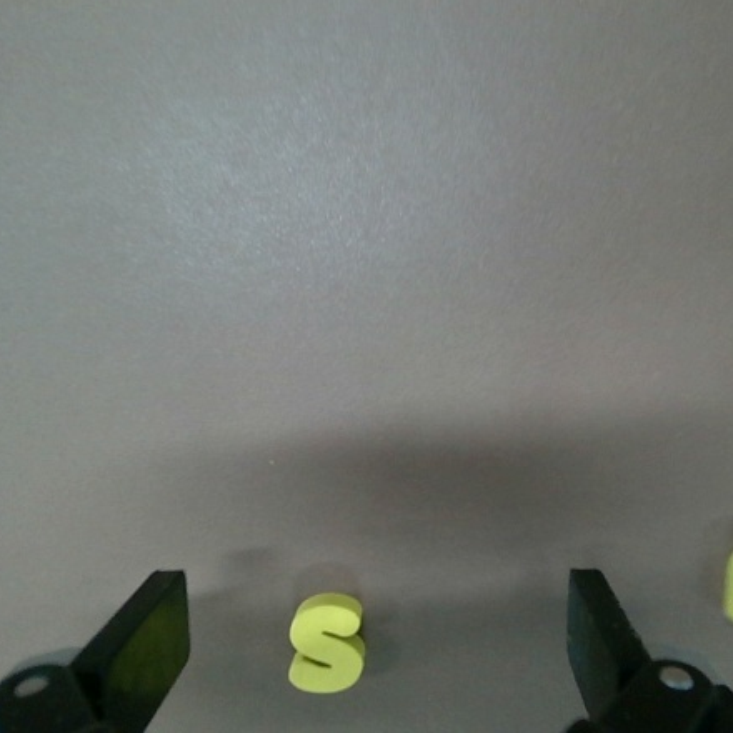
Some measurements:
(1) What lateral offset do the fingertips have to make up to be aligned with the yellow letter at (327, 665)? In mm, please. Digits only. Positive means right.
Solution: -15
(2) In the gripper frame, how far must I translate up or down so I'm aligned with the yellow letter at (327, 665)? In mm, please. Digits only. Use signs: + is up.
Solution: -27
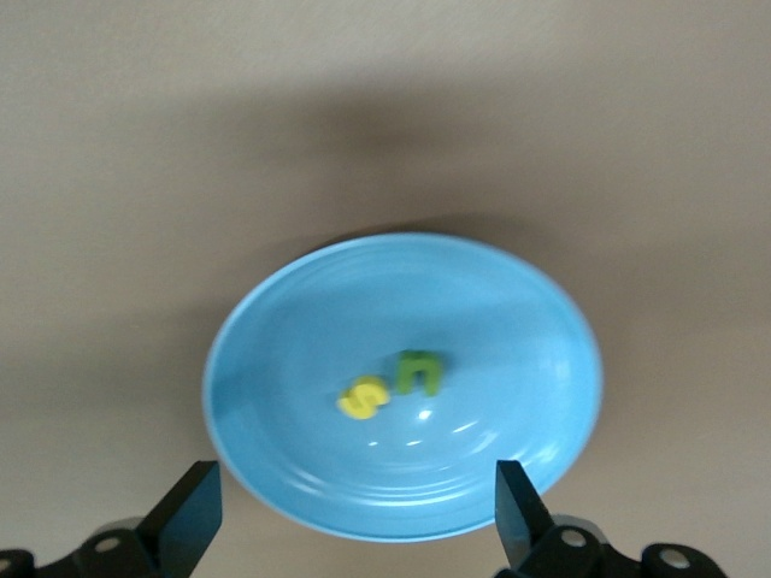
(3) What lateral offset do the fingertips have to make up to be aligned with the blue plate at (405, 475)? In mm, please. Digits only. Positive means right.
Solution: +20
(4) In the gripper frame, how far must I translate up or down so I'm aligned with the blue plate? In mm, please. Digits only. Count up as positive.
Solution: -56
